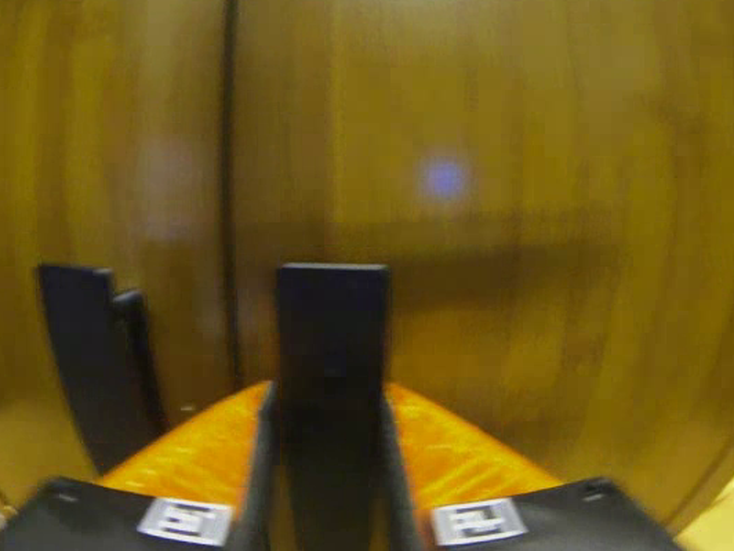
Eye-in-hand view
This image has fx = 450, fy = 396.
What margin of depth does pixel [653, 82] have over pixel [398, 484]? A rough figure will do.
Answer:
29 mm.
What margin of depth does pixel [151, 200] have over pixel [291, 2]? A rough figure will do.
Answer:
22 mm.
What is the depth value of pixel [381, 391]? A rough figure will do.
Answer:
127 mm.
Guess how far pixel [326, 475] is from the lens. A rough figure will do.
Answer:
136 mm.
